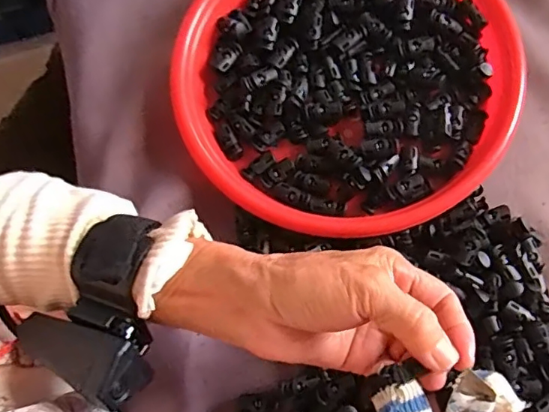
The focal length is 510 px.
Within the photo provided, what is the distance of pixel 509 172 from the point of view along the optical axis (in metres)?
0.365

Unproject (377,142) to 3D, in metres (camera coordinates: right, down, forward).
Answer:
(0.075, -0.046, 0.367)

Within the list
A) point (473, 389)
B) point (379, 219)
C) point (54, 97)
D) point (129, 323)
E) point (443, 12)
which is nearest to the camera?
point (473, 389)

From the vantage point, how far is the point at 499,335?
31.5 cm

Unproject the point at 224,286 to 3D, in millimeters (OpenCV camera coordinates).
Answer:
(-24, 41, 266)

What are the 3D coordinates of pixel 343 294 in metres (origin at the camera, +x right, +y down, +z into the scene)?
(0.033, 0.042, 0.239)

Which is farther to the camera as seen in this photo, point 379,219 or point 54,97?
point 54,97

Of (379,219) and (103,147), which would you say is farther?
(103,147)

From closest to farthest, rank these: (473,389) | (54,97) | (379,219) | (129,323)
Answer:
(473,389) → (129,323) → (379,219) → (54,97)

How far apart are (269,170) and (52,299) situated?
0.165m

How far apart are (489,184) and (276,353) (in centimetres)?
20.8

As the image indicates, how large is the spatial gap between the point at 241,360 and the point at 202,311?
0.101m

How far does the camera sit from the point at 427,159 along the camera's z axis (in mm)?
373

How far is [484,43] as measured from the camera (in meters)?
0.388

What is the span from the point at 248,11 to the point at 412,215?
218mm

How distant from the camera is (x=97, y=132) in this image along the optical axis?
0.432 metres

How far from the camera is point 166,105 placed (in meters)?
0.422

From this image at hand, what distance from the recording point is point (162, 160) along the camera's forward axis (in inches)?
16.02

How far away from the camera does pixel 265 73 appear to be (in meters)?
0.401

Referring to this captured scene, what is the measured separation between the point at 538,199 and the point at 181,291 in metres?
0.261

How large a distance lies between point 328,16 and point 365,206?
154 mm

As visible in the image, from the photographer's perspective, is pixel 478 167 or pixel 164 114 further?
pixel 164 114

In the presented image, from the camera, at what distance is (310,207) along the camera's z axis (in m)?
0.376
